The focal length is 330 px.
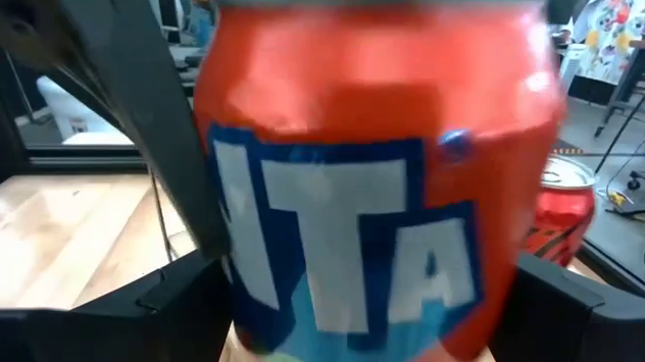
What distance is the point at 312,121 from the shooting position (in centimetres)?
4.7

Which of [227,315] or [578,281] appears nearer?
[578,281]

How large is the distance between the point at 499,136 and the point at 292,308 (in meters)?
0.05

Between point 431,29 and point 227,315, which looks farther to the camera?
point 227,315

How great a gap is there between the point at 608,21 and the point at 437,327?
16.764 feet

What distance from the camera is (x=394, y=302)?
0.190 ft

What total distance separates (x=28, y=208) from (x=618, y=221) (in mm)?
2745

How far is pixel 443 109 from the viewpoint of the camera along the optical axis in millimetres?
47

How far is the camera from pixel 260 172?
0.169 feet

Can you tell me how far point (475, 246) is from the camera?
0.06 m

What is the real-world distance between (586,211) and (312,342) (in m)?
0.18

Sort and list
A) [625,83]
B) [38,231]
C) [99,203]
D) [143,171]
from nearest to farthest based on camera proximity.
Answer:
[38,231], [99,203], [143,171], [625,83]

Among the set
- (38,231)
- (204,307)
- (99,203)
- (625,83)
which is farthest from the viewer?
(625,83)

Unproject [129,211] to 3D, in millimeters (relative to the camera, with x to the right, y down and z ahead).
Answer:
(-241, 38, 407)

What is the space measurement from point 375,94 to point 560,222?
17.9cm

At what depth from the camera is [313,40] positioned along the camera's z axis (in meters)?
0.05

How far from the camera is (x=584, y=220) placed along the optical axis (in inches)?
6.96

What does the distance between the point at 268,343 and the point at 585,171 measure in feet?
0.66

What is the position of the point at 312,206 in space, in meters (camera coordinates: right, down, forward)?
(-0.002, 0.004, 0.051)

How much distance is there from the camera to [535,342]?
0.232 feet

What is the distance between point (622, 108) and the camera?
3405 mm

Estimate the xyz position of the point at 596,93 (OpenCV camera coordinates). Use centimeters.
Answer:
(321.2, -102.9, 384.5)

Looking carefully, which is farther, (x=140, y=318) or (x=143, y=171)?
(x=143, y=171)
